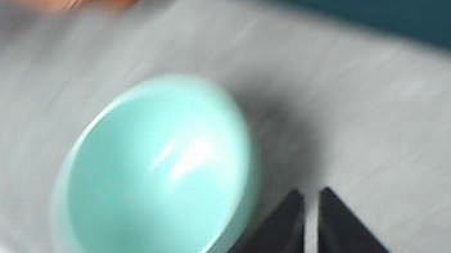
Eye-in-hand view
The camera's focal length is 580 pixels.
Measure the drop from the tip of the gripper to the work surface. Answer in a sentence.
The drop is 20.5 centimetres.
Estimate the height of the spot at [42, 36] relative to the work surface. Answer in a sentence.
Its height is 0.0 centimetres.
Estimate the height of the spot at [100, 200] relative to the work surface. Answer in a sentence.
It's 3.3 centimetres up.
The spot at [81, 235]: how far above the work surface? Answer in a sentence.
It's 4.9 centimetres up.
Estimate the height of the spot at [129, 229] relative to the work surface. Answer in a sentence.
Its height is 1.8 centimetres.
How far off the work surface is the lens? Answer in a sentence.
The camera is at 32.1 centimetres.
